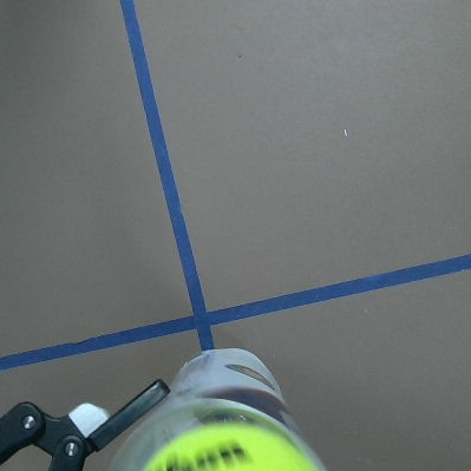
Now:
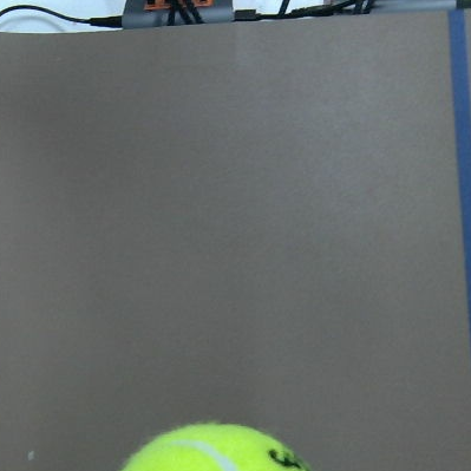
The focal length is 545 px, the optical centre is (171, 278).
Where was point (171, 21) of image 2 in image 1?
out of view
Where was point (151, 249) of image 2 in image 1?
out of view
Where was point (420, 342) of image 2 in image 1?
out of view
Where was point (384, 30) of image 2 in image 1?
out of view
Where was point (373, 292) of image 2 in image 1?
out of view
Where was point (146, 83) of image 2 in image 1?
out of view
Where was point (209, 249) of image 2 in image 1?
out of view
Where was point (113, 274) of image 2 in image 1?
out of view
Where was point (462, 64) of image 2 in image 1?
out of view
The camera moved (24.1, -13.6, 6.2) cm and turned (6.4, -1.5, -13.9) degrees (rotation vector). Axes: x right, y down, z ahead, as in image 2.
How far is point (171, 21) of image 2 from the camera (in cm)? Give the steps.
In image 1: out of view, so can't triangulate
Depth by eye ≈ 38.5 cm
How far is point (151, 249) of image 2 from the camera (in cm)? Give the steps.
In image 1: out of view, so can't triangulate
Depth by eye ≈ 34.9 cm
